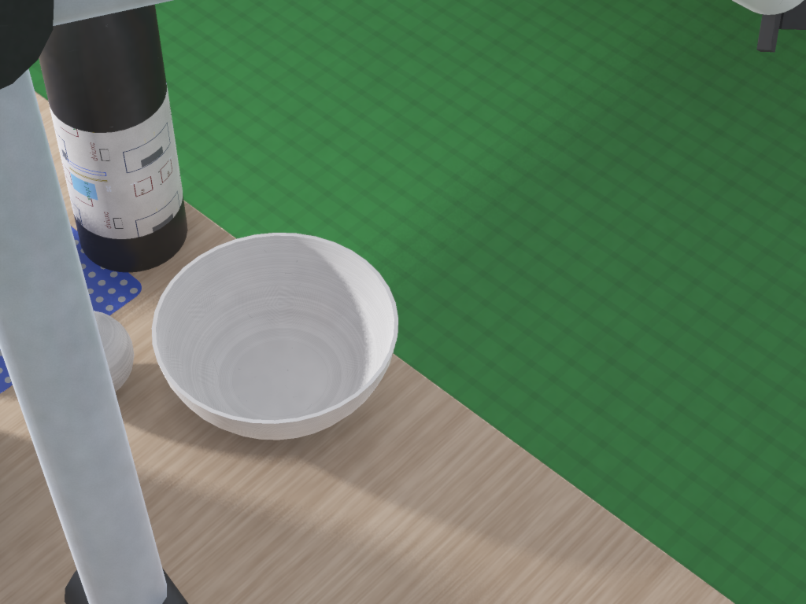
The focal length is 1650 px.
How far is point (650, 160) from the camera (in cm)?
257.0
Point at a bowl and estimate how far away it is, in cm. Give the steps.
Pixel: (275, 334)
Edges: (152, 336), (397, 336)
Apparent span = 397 - 152 = 245 px
Actual span ≈ 17.7 cm
Distance from the camera = focal length · actual span / apparent span = 1650 · 17.7 / 245 = 119.2 cm
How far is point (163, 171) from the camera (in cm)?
125.7
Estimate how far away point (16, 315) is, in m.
0.718
